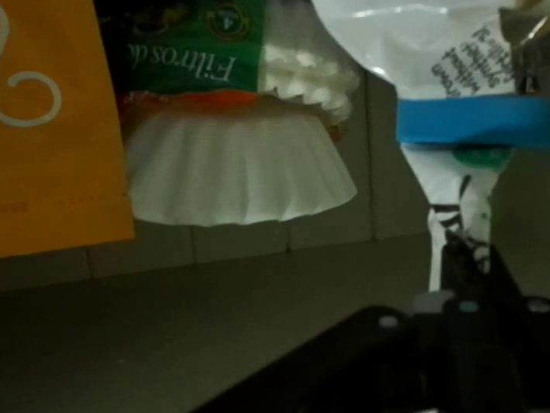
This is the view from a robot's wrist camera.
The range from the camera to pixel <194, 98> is 10 in.
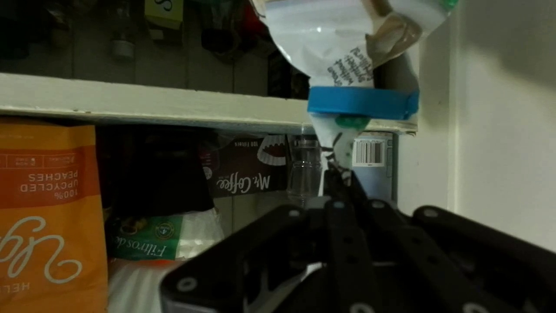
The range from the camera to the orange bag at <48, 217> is 10 in.
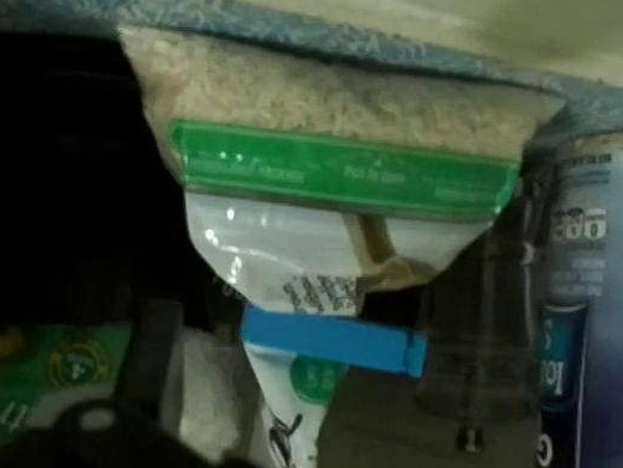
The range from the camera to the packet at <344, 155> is 10 in.
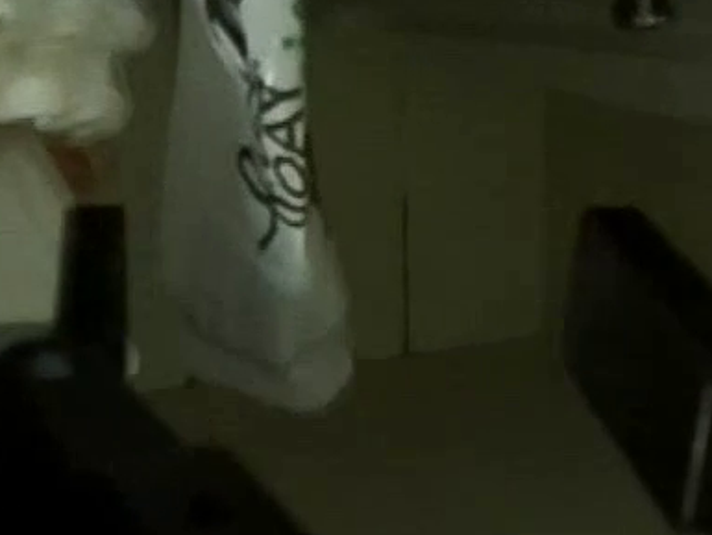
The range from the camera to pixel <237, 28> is 8 in.
